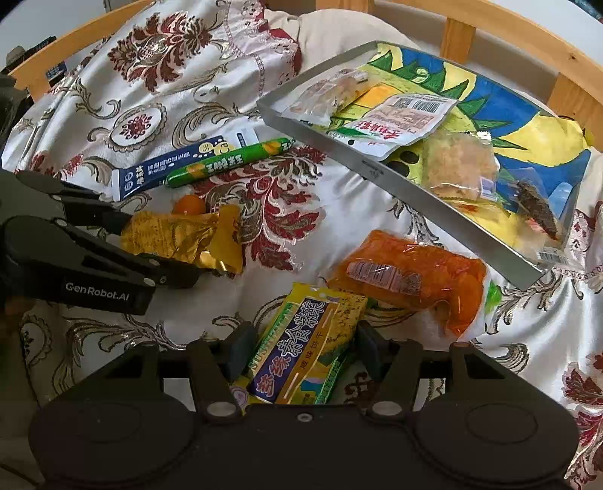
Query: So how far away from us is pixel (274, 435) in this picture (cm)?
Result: 4.8 centimeters.
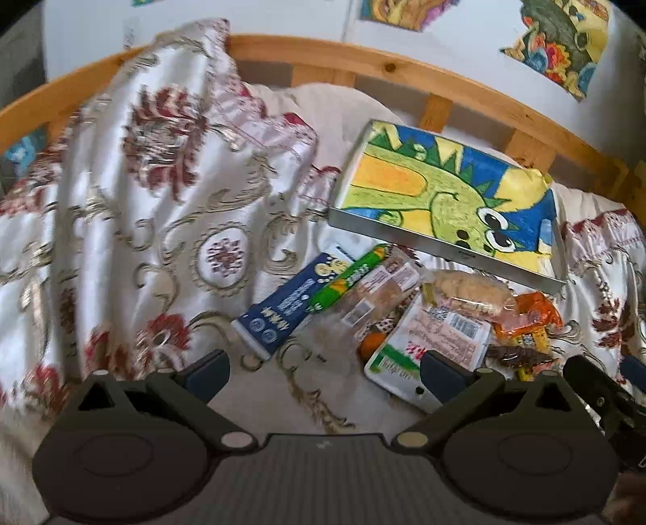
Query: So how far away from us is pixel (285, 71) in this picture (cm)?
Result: 46.6 centimeters.
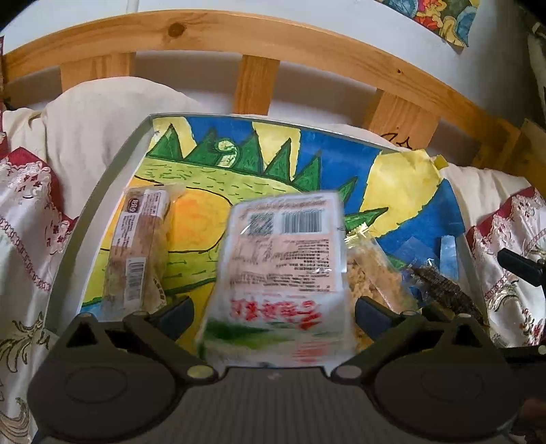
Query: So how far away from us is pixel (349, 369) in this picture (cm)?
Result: 6.0 centimeters.
